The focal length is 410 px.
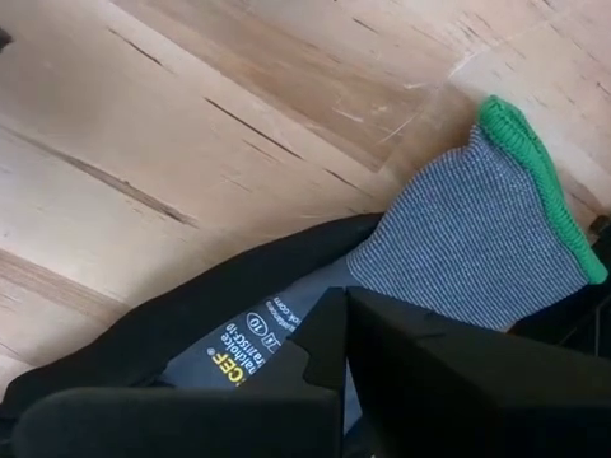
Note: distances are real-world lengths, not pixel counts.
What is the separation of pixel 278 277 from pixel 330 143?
47 mm

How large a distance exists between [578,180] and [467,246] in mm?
51

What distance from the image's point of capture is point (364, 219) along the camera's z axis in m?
0.14

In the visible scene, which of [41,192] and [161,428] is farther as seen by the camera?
[41,192]

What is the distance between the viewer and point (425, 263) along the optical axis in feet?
0.44

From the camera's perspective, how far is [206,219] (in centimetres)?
13.8

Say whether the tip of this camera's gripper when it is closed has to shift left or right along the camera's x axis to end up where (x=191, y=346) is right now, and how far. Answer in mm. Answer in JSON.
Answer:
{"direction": "left", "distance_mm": 51}

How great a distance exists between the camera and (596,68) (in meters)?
0.13

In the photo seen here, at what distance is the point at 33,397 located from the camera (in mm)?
148

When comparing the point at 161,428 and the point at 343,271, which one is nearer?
the point at 161,428

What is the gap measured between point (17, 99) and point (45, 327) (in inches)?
3.24

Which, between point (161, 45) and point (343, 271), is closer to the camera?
point (161, 45)

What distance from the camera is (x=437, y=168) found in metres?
0.12

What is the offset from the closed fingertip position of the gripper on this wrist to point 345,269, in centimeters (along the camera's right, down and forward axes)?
(0.3, -0.6, 2.8)

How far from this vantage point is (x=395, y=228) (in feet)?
0.42

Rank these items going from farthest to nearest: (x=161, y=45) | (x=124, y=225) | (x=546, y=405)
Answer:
1. (x=124, y=225)
2. (x=161, y=45)
3. (x=546, y=405)

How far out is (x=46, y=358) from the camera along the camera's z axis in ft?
0.52

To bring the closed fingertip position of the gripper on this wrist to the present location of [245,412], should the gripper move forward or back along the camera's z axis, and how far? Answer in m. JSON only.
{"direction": "back", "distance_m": 0.074}

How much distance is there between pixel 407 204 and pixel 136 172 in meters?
0.09

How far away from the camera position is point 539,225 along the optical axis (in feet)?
0.42

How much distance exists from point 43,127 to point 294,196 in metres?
0.08

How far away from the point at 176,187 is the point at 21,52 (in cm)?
5.5

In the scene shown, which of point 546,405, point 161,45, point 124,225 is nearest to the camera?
point 546,405

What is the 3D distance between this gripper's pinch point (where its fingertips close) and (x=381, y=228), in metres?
0.03

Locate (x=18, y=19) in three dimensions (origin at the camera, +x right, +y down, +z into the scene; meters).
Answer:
(-0.077, -0.056, 0.109)

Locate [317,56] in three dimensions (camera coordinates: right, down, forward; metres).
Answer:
(0.004, -0.050, 0.120)

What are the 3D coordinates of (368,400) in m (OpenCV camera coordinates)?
(0.013, 0.035, 0.083)
